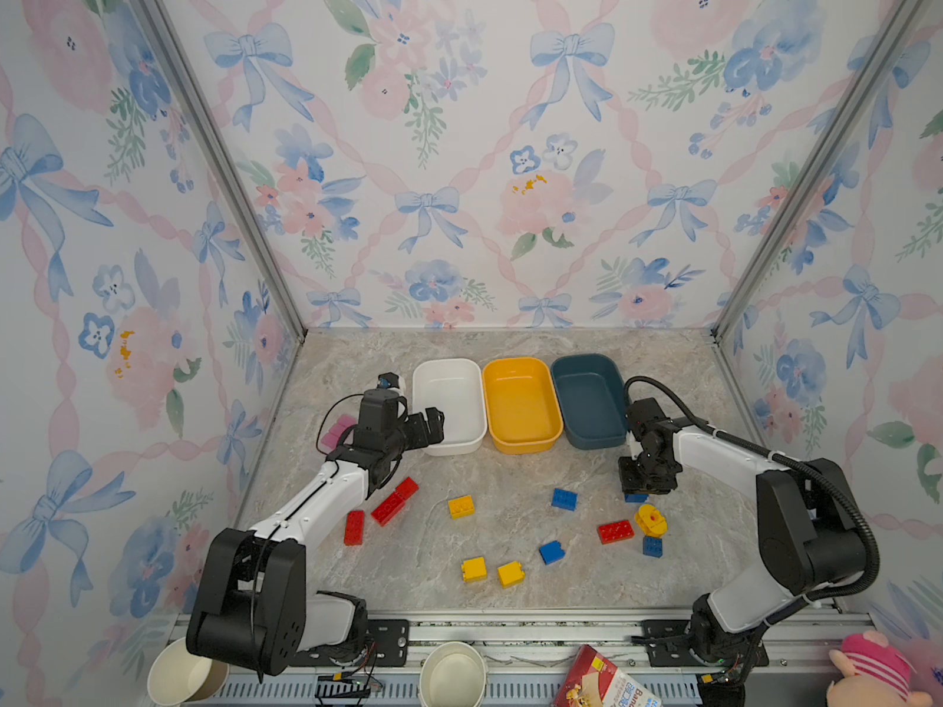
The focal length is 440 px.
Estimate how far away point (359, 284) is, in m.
1.151
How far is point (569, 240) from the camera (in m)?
1.061
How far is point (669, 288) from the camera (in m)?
1.170
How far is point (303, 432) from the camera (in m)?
1.027
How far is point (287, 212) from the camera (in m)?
0.990
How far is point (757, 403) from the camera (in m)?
1.120
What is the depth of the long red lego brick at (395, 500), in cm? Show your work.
Real span ≈ 11.3 cm
Edges: (375, 520), (415, 480)
Span in the image = √((415 - 375)² + (520 - 480)²) = 57 px
Distance = focal length × real span / span in the image = 440 × 11.3 / 57 = 87.2 cm
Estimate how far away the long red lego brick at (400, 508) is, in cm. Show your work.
Real span ≈ 10.2 cm
Edges: (382, 527), (418, 490)
Span in the image = √((418 - 382)² + (527 - 490)²) = 52 px
Distance = focal length × real span / span in the image = 440 × 10.2 / 52 = 86.3 cm
